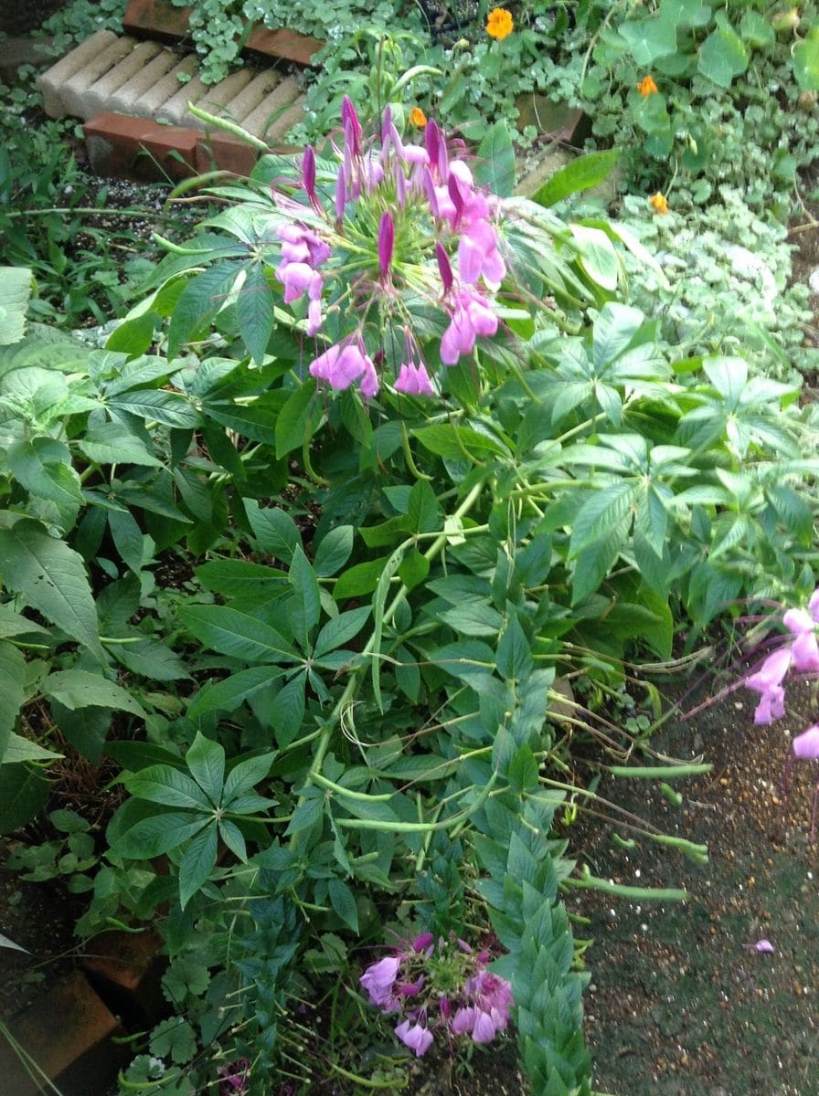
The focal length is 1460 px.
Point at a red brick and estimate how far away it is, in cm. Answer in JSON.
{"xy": [139, 148], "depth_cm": 165.1}
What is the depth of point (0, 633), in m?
1.01
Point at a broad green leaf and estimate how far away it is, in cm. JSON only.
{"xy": [236, 634], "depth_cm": 105.4}
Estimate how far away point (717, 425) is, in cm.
101.9
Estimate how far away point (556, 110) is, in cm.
159.4
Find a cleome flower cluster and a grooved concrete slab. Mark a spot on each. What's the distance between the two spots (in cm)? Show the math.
Cleome flower cluster: pixel (390, 258), depth ≈ 95.7 cm
Grooved concrete slab: pixel (164, 88), depth ≈ 170.2 cm
Offset in the image plane ≈ 44.1 cm
Depth offset = 170.2 - 95.7 = 74.5 cm
Total distance = √(offset in the image plane² + depth offset²) = √(44.1² + 74.5²) = 86.6 cm
